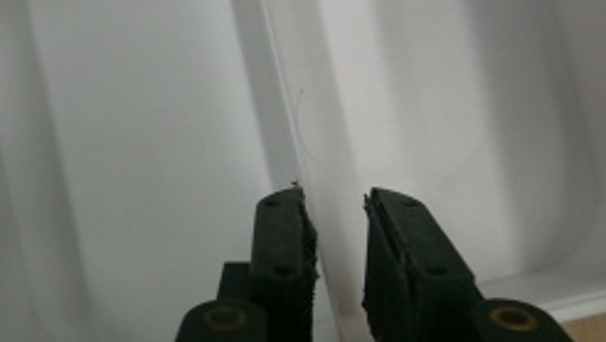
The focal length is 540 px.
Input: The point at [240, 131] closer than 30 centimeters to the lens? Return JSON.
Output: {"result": true}
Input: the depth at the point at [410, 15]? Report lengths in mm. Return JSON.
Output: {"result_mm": 142}
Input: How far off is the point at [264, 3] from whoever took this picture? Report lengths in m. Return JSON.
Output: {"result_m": 0.14}
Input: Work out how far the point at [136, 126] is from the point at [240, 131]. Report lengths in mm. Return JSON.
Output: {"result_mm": 27}
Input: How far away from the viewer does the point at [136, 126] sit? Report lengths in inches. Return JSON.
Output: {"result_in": 6}
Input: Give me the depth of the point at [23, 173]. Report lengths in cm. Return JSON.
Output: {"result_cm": 14}
